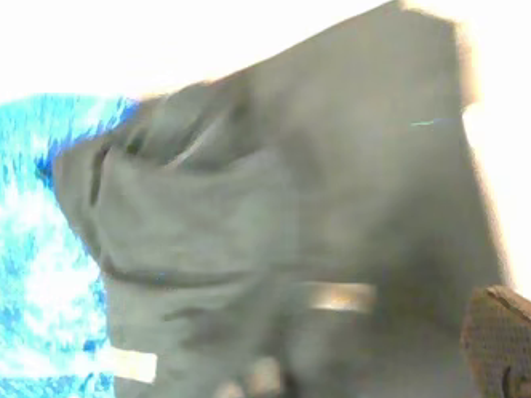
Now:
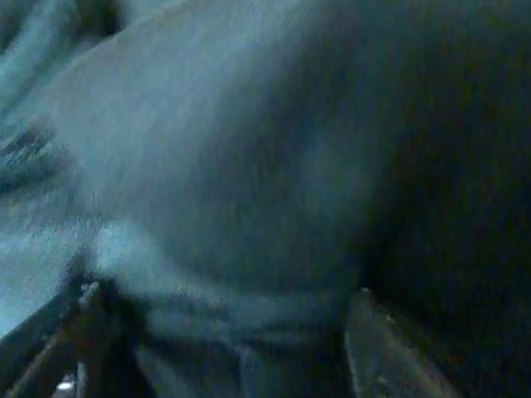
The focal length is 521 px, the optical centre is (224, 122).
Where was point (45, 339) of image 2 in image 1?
on the gripper
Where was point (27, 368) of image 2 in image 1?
on the gripper
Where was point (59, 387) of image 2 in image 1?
on the gripper
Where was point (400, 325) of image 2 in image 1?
on the gripper
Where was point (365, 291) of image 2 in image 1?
on the gripper
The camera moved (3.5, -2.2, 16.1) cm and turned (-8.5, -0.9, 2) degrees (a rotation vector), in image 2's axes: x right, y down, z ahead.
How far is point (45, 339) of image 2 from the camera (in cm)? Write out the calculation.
In image 1: it moves with the camera, so can't triangulate
Depth ≈ 7.2 cm
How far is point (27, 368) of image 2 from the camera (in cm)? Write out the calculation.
In image 1: it moves with the camera, so can't triangulate
Depth ≈ 6.5 cm
